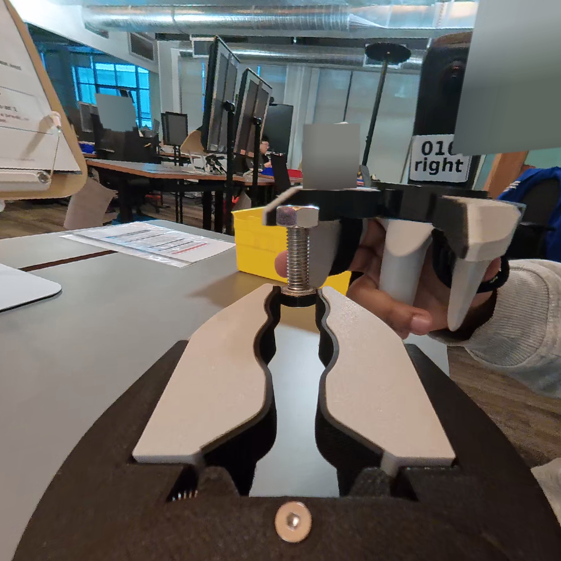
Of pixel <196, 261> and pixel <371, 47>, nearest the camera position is pixel <196, 261>.
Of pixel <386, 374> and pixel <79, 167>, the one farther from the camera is pixel <79, 167>.
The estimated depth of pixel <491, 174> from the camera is 2397 mm.
